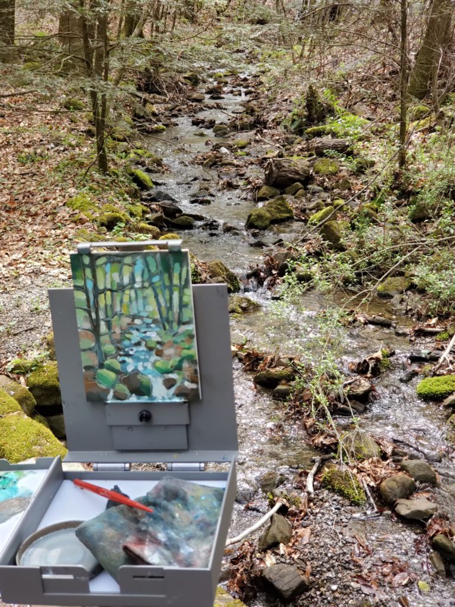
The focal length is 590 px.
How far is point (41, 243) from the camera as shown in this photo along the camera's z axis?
27.8ft

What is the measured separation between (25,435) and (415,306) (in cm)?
551

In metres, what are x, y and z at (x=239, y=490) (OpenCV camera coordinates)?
(0.10, 1.56, 4.96)

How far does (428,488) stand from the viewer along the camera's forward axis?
476cm

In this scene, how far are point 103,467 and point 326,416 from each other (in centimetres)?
403

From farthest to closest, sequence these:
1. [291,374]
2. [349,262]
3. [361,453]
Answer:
[349,262] > [291,374] > [361,453]

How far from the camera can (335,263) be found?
25.5 ft

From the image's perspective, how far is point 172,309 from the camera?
80.1 inches

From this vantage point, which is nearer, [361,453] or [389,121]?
[361,453]

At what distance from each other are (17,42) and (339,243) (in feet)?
34.8

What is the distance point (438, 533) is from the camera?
4.20 meters

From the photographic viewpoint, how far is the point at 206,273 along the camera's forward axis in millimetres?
8789

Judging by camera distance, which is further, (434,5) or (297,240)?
(434,5)

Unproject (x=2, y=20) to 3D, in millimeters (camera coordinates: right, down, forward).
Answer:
(-4341, -5462, 11461)

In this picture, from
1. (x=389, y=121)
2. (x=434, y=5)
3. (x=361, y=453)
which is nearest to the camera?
(x=361, y=453)

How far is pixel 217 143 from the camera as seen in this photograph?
15.6m

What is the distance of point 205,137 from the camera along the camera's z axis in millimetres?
16328

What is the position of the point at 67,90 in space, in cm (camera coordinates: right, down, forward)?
(-263, -351, 978)

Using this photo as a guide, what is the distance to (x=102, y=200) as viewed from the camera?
1042cm

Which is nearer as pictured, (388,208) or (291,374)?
(291,374)

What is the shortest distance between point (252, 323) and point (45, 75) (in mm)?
5093

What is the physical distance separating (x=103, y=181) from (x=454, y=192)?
623cm

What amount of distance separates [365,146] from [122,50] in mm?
4929
